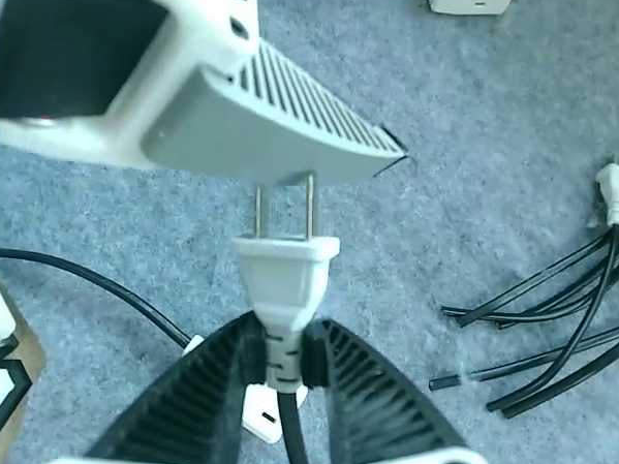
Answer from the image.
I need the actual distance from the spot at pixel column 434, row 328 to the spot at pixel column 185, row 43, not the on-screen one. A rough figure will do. Approximately 21 centimeters.
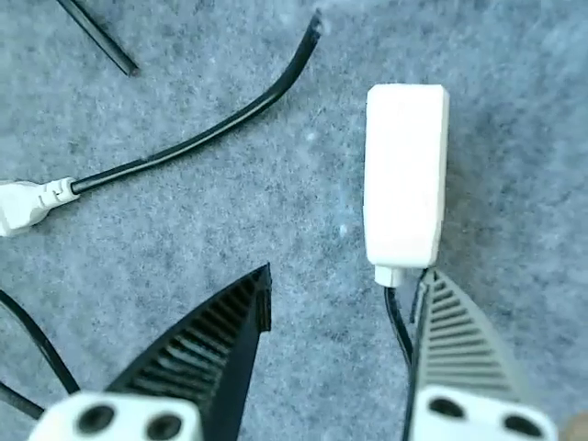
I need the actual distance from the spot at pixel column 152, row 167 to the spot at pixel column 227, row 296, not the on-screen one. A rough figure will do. Approximately 8 centimeters.
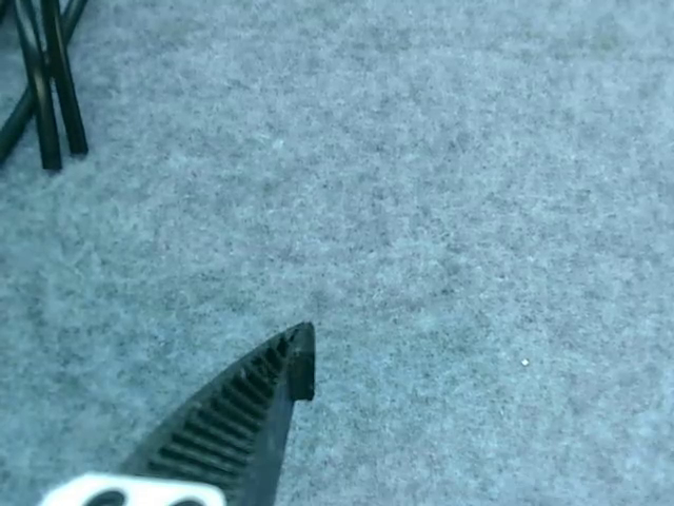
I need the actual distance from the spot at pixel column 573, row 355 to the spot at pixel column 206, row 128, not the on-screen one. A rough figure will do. Approximately 14 centimeters.
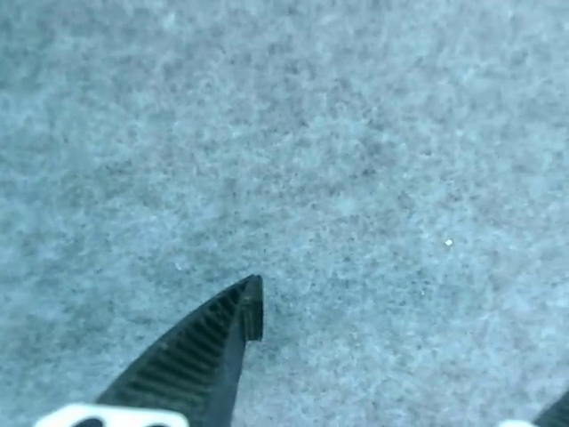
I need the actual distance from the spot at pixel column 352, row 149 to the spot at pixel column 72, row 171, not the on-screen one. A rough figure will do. Approximately 8 centimeters.
